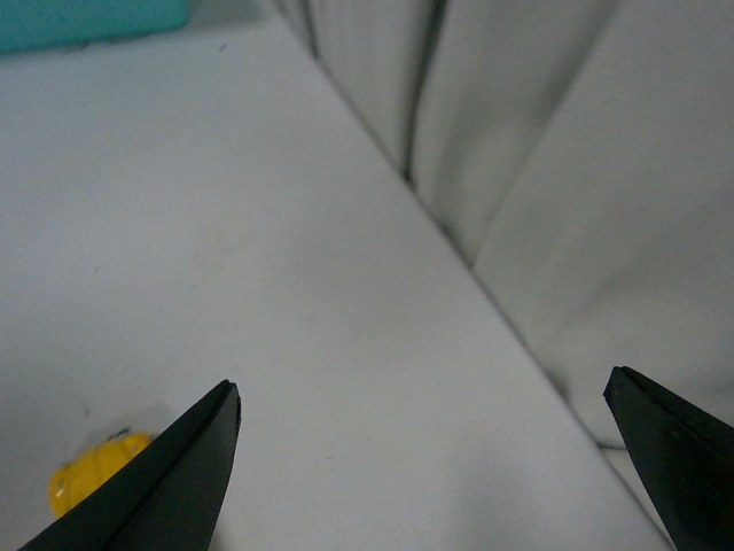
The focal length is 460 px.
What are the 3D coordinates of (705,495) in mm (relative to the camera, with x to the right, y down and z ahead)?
(55, 35, 73)

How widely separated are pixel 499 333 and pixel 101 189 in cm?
31.8

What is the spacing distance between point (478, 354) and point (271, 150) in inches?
9.51

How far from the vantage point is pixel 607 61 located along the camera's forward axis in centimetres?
14.5

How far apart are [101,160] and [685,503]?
41.9cm

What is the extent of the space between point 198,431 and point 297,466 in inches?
7.66

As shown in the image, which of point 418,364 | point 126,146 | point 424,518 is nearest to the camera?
point 424,518

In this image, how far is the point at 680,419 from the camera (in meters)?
0.078

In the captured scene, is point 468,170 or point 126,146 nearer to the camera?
point 468,170

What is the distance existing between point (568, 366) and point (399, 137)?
19.5 centimetres

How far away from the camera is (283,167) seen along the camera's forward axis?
0.385m

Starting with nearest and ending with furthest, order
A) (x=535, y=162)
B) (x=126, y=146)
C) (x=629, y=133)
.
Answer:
1. (x=629, y=133)
2. (x=535, y=162)
3. (x=126, y=146)

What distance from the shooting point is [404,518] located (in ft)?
0.820

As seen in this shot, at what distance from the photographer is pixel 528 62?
195 millimetres

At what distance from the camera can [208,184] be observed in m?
0.366

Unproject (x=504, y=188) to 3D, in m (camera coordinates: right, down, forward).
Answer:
(0.075, -0.051, 0.250)

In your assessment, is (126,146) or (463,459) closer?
(463,459)

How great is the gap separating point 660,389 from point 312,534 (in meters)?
0.209

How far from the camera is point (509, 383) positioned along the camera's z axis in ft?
0.985

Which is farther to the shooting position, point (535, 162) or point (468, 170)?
point (468, 170)

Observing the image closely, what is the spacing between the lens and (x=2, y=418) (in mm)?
254

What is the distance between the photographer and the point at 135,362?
280mm

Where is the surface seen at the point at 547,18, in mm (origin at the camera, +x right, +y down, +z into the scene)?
(71, -103, 178)
